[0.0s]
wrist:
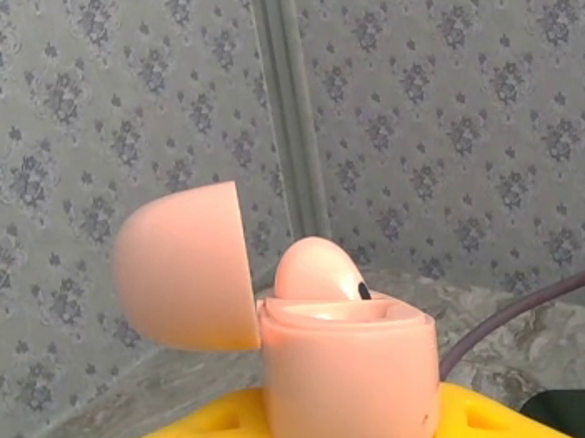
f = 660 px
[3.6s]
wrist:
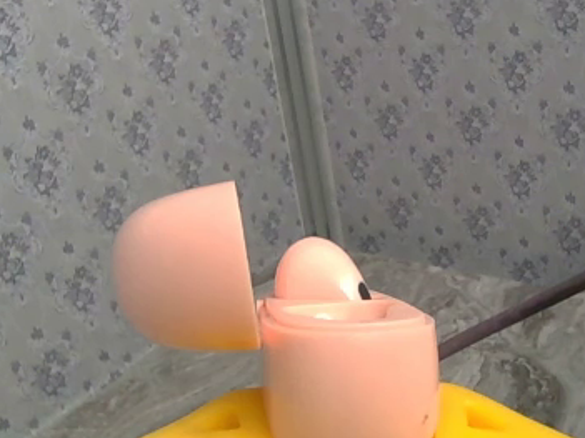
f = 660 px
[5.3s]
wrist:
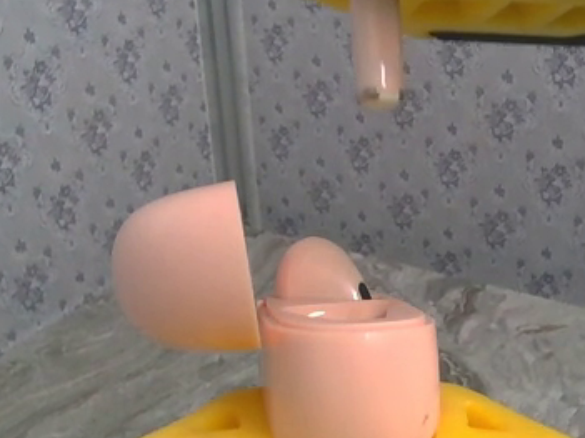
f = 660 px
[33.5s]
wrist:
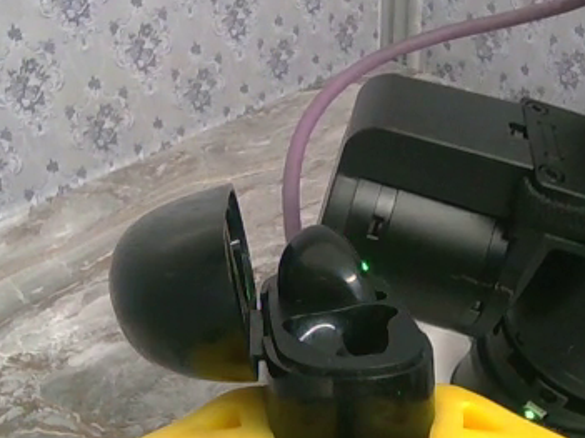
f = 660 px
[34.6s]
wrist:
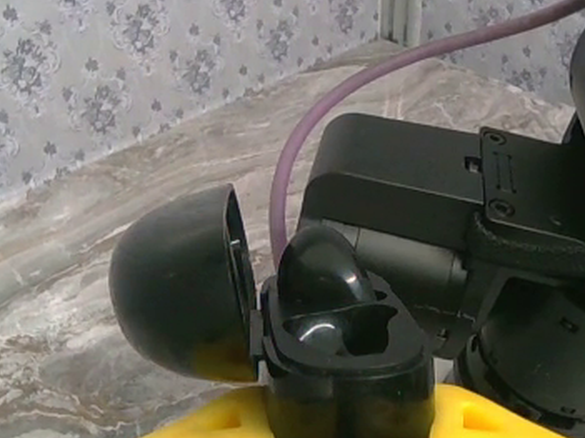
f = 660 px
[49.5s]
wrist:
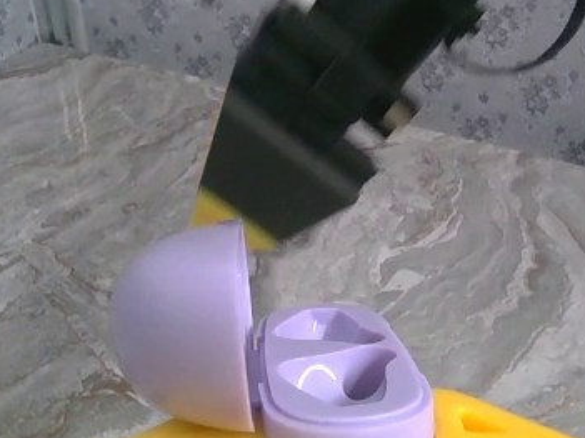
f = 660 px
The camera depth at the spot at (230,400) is 73 mm.
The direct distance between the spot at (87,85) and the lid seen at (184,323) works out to 700 mm.
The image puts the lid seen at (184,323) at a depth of 72 mm.
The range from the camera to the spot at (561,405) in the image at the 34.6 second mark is 204 mm.
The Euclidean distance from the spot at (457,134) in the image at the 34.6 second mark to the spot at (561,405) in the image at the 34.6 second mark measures 92 mm.
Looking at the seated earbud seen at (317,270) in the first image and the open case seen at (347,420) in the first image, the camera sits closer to the open case.
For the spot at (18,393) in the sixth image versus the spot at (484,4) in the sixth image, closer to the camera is the spot at (18,393) in the sixth image.
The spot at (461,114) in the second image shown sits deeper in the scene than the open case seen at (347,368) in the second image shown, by 717 mm.
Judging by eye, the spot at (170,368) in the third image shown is 601 mm from the camera.
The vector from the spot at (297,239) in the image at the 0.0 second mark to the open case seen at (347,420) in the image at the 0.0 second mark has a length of 906 mm.
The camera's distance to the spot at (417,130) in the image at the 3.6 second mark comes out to 839 mm.
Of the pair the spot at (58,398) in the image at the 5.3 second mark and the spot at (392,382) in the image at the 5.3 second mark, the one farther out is the spot at (58,398) in the image at the 5.3 second mark.
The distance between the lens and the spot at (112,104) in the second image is 688 mm.
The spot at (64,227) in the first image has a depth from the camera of 666 mm.
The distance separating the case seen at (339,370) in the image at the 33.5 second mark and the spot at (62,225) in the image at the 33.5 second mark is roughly 537 mm.
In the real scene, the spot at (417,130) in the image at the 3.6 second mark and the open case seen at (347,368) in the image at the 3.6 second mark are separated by 793 mm, point to point.
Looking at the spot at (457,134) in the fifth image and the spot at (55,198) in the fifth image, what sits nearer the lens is the spot at (457,134) in the fifth image.
